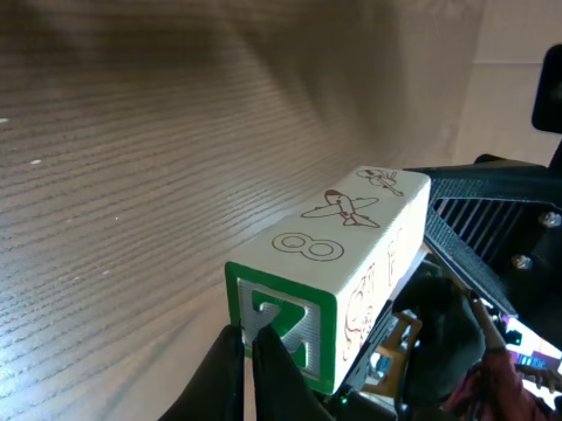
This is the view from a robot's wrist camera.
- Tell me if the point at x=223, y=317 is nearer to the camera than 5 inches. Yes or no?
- No.
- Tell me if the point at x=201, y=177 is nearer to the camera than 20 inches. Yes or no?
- Yes.
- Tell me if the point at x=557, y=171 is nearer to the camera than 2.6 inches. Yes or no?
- No.
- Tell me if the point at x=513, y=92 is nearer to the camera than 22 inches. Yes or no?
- No.
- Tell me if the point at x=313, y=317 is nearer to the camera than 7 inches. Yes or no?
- Yes.
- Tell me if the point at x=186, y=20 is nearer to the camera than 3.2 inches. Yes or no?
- No.
